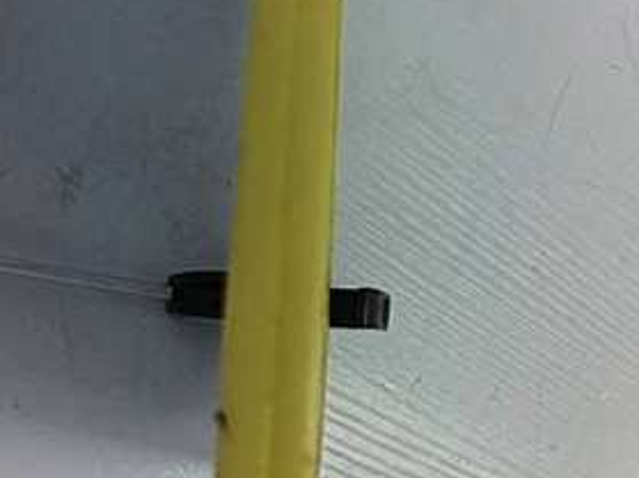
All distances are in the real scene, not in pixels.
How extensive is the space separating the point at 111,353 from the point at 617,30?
28.3 cm

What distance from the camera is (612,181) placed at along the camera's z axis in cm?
34.1

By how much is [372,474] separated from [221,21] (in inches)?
6.84

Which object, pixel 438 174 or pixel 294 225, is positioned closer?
pixel 294 225

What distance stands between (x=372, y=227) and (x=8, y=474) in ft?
0.505

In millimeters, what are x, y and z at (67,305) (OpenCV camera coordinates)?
(-80, 23, 240)

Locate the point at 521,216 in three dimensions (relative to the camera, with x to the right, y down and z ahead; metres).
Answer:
(0.083, -0.008, 0.316)

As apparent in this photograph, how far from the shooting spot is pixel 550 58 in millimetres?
340

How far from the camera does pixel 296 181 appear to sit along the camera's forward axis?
0.055 m

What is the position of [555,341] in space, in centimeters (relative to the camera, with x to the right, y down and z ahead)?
(9.7, 4.4, 31.3)

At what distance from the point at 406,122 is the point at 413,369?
0.313ft

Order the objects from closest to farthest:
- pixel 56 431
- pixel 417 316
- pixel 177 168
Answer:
pixel 56 431
pixel 177 168
pixel 417 316

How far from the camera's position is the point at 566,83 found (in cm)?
34.0

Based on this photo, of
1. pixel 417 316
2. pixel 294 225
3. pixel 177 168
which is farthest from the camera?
pixel 417 316

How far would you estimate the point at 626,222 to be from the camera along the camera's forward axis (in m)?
0.340

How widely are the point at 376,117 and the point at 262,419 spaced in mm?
250

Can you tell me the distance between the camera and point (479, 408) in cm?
29.3

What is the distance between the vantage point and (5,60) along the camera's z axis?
0.244 meters

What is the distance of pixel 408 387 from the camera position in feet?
0.929

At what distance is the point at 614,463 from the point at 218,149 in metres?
0.213

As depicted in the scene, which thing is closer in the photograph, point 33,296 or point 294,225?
point 294,225

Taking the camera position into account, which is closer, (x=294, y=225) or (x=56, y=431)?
(x=294, y=225)

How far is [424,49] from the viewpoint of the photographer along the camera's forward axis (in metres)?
0.312
